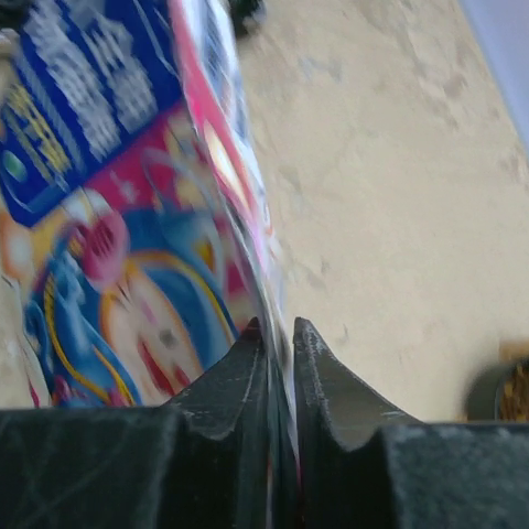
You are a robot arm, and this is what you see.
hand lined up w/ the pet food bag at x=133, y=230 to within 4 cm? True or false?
false

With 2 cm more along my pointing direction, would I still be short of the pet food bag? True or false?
true

